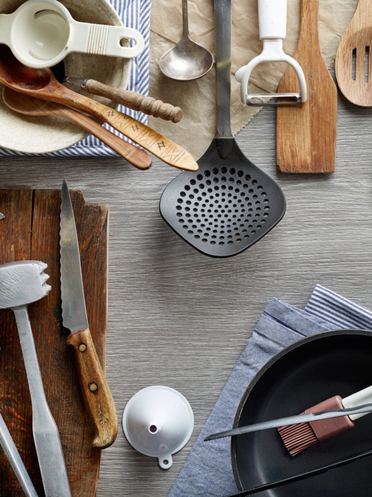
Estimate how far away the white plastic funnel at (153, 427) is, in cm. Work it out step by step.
Opposite edges: (178, 391), (138, 451)
Real size ≈ 8.3 cm
Apparent size = √((178 − 138)² + (451 − 391)²) = 72 px
Focal length ≈ 540 px
Depth = focal length × real size / apparent size = 540 × 8.3 / 72 = 62.2 cm
